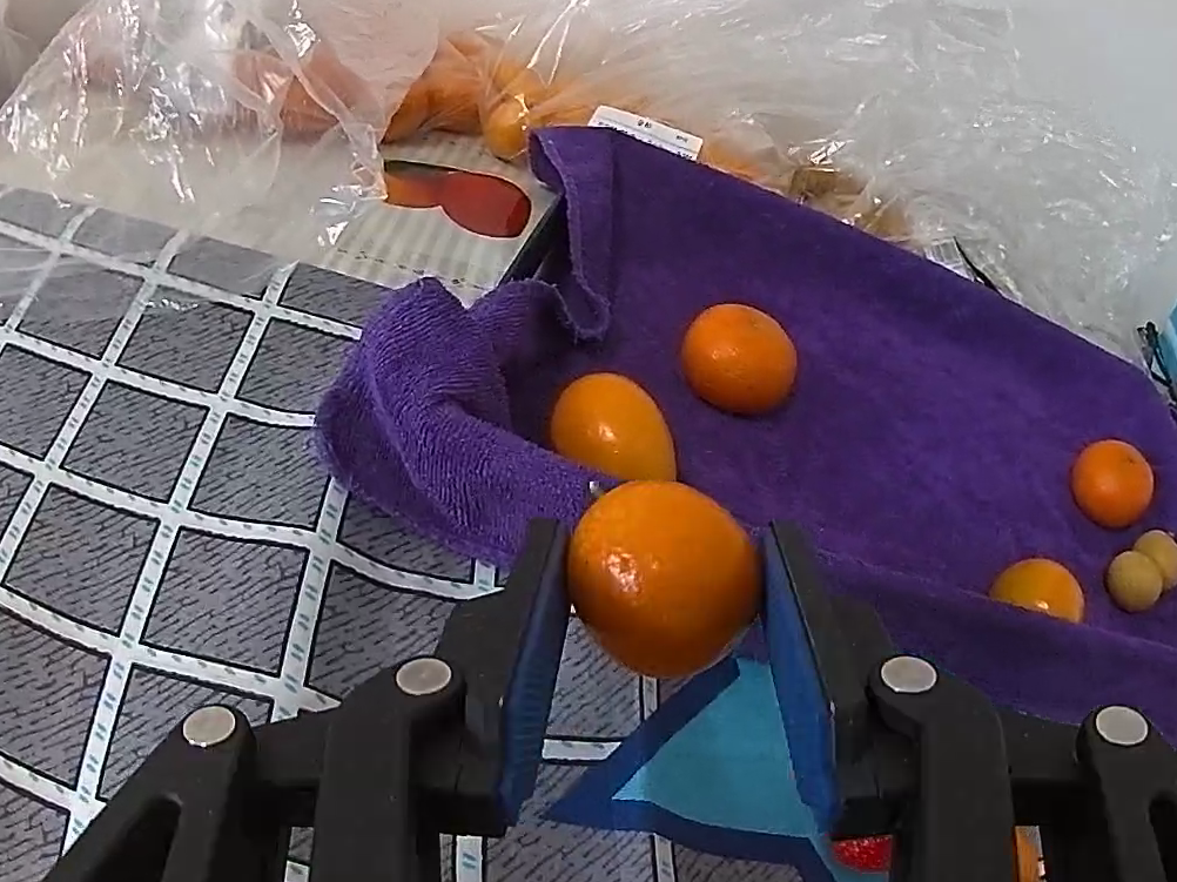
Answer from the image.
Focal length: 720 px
Find the real distance, not the image one, between the small orange at (x=658, y=570) and the purple towel at (x=925, y=443). No need to be exact.
0.20 meters
will need to grip the small orange at (x=658, y=570), how wide is it
No need to be exact.
0.03 meters
What's the depth of the small orange at (x=658, y=570) in this frame? No need to be exact.
0.10 meters
